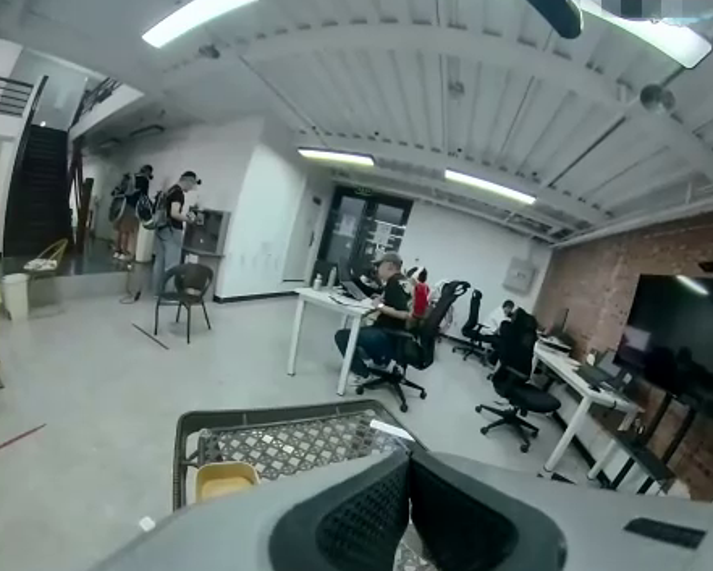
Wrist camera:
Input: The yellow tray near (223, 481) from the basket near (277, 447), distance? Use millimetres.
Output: 162 millimetres
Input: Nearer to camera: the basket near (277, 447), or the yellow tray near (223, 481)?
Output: The yellow tray
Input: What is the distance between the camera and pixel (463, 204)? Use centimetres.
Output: 427.5 centimetres
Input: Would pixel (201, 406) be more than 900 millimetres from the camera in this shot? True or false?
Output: True
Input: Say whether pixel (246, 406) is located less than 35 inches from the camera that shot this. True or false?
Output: False
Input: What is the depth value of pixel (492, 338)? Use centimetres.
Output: 340.5 centimetres
